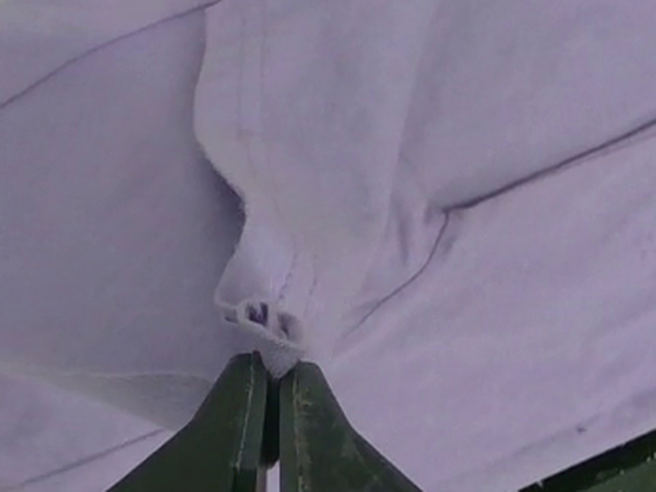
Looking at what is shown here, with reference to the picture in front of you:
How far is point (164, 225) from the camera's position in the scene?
300mm

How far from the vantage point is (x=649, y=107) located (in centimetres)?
34.9

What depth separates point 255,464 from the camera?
9.5 cm

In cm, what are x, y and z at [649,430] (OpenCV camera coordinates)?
(14.2, 8.2, 36.9)

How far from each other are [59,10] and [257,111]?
79mm

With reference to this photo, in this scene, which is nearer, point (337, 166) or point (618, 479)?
point (337, 166)

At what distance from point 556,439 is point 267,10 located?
0.711 ft

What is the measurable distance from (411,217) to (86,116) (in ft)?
0.428

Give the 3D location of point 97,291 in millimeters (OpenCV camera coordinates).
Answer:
(-86, 17, 300)

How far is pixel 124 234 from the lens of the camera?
0.981 feet

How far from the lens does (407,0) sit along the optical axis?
31.2cm

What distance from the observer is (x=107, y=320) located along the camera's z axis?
11.86 inches

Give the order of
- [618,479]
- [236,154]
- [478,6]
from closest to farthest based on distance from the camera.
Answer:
1. [236,154]
2. [478,6]
3. [618,479]

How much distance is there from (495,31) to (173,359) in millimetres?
180

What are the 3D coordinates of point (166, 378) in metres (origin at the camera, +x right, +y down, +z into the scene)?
(-0.061, 0.050, 0.303)

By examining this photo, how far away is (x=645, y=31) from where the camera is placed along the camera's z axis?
1.131ft

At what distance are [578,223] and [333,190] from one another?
11.7cm

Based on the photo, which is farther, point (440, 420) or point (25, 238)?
point (440, 420)

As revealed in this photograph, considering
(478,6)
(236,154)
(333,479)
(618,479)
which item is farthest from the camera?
(618,479)

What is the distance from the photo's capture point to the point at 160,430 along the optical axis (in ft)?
1.040

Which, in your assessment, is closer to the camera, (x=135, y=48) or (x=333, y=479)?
(x=333, y=479)

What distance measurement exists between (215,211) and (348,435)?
20.7cm

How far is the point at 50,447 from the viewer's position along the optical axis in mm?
308
